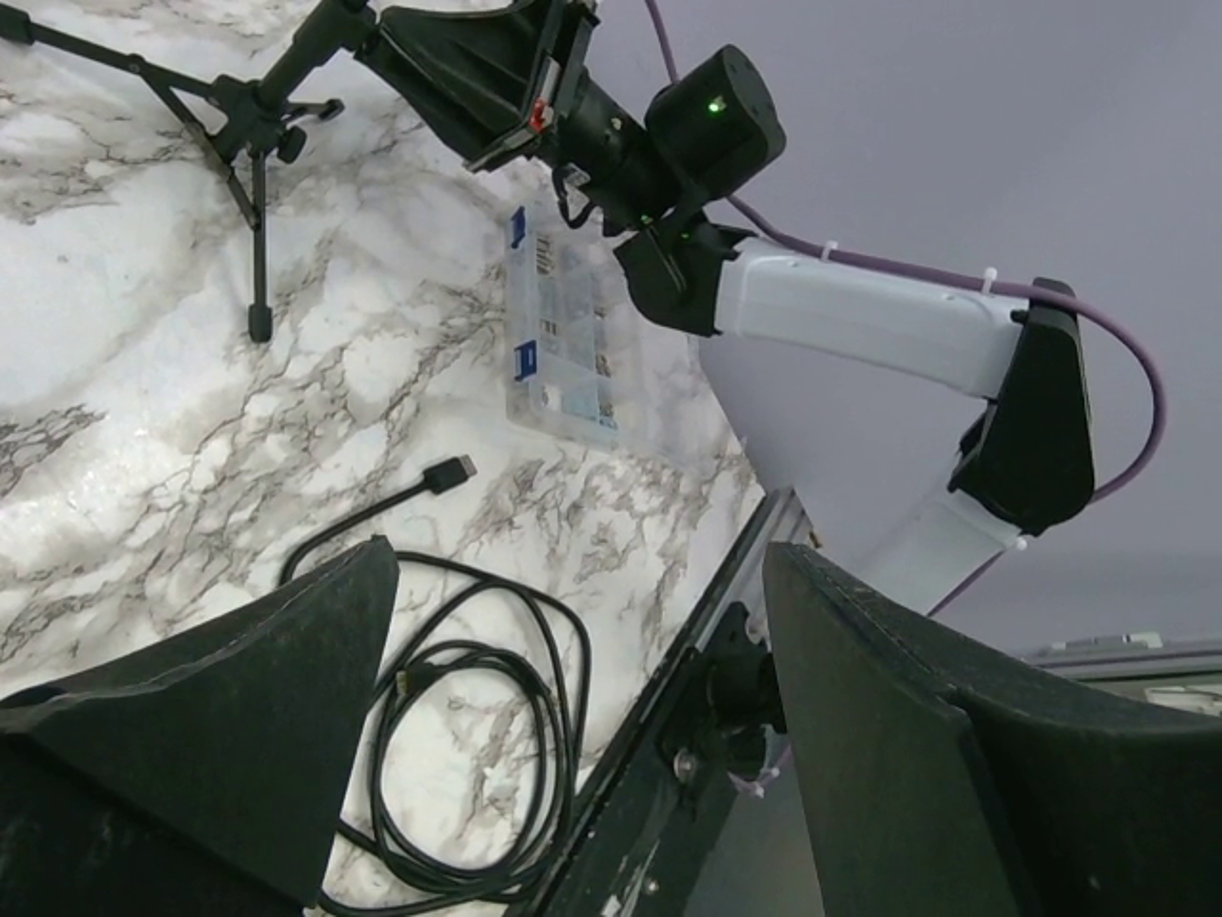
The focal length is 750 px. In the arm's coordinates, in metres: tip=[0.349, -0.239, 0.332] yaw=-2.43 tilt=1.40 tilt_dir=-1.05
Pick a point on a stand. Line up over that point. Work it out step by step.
Stand: pixel (260, 128)
Spot straight below the gripper: (93, 706)
Error right in the picture ~ -0.018 m (measured in the arm's xy plane; from this camera angle, the point appears right of the landing spot)
Error up in the picture ~ 0.296 m
Picture right, in the arm's axes = (cos(yaw), sin(yaw)) = (cos(-2.43), sin(-2.43)) = (-0.757, -0.653)
Picture up, in the arm's axes = (-sin(yaw), cos(yaw)) = (0.653, -0.757)
Move = error right * picture right + error up * picture up = -0.018 * (-0.757, -0.653) + 0.296 * (0.653, -0.757) = (0.207, -0.212) m
Goal = tip + move = (0.349, -0.239) + (0.207, -0.212) = (0.556, -0.451) m
Length of the move = sqrt(0.207**2 + (-0.212)**2) = 0.296 m
Lined up before the move (within 0.02 m)? 0.296 >= 0.02, so no
